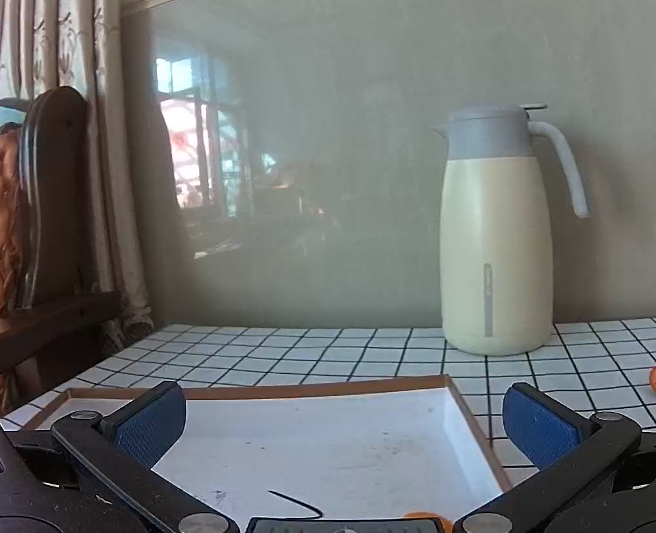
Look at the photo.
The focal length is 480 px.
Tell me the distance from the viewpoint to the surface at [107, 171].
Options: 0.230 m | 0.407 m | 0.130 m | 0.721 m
0.721 m
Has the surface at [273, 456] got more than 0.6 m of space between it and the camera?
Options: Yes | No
No
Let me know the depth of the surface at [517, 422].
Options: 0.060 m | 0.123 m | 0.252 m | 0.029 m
0.123 m
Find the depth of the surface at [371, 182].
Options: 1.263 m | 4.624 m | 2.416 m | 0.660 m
0.660 m
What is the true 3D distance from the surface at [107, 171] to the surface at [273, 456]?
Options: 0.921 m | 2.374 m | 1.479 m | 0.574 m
0.574 m
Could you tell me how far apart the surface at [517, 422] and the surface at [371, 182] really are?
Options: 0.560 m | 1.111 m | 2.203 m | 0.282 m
0.560 m
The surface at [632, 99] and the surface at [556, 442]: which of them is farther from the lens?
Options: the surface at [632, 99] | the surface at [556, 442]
the surface at [632, 99]
